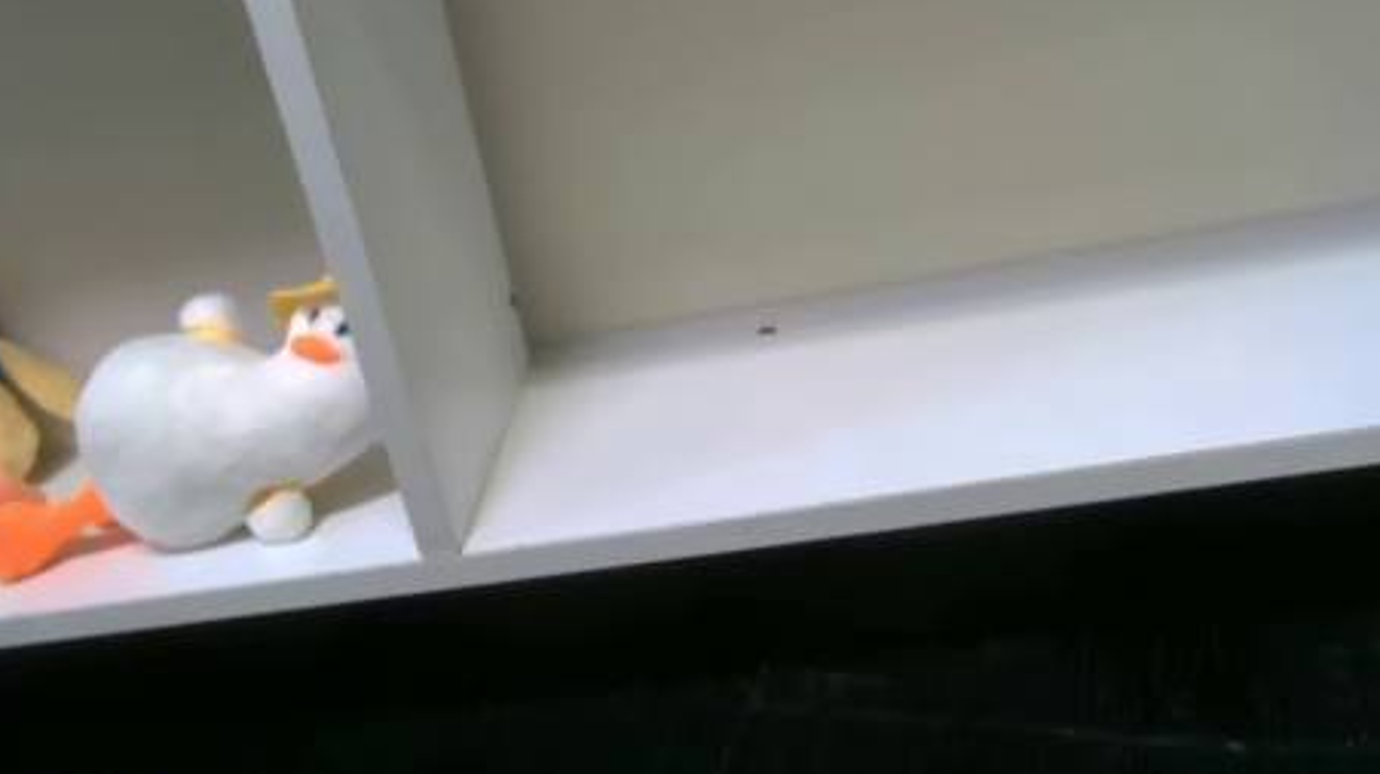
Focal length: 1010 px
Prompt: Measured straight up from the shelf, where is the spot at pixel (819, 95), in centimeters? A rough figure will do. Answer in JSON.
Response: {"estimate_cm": 9}

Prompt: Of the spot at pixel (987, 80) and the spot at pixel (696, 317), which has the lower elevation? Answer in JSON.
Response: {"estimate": "spot at pixel (696, 317)"}

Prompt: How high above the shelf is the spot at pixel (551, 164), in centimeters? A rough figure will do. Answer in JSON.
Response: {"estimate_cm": 8}

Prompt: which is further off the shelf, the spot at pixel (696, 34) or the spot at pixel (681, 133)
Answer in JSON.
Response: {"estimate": "spot at pixel (696, 34)"}

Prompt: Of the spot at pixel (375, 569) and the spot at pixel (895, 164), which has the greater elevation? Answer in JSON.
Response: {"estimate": "spot at pixel (895, 164)"}

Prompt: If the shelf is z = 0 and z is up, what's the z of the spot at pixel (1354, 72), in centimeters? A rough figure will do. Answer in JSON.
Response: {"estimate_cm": 6}

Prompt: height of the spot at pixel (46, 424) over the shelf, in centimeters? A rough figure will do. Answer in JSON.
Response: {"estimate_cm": 2}

